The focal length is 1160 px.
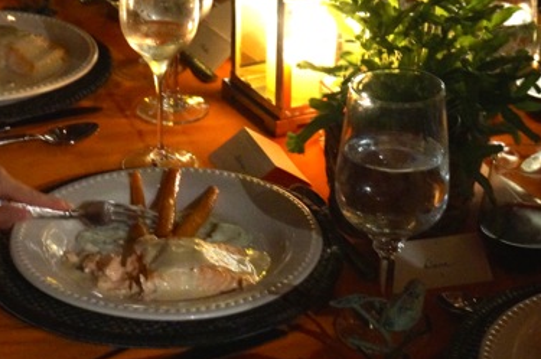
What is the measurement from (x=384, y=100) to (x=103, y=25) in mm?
914

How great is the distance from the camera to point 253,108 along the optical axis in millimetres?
1613

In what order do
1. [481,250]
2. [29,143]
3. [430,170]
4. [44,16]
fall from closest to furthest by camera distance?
[430,170] → [481,250] → [29,143] → [44,16]

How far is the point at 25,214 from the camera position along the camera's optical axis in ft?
4.13

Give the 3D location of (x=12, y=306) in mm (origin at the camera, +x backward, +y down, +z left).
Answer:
(-1144, 124, 252)

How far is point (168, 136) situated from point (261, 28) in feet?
0.65

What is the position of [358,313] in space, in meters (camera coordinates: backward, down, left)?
(-1.10, 0.13, -0.08)

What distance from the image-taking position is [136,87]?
171 centimetres

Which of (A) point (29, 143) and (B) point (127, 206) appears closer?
(B) point (127, 206)

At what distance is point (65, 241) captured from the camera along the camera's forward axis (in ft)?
4.14

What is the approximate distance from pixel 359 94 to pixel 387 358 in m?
0.24

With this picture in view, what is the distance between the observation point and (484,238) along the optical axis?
124cm

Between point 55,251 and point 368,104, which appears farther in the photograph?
point 55,251

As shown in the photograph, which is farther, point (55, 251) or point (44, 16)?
point (44, 16)

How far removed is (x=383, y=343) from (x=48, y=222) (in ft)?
1.31

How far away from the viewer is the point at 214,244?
1.25m

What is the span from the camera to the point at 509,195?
1.25 m

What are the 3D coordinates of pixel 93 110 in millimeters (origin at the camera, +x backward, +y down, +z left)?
(-1620, -97, 247)

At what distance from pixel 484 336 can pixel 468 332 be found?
0.09ft

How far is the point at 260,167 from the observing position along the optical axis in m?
1.40

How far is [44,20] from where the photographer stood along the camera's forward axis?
72.6 inches

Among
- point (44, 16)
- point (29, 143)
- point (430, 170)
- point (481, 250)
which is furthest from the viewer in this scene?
point (44, 16)

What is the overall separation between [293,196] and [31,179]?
33cm
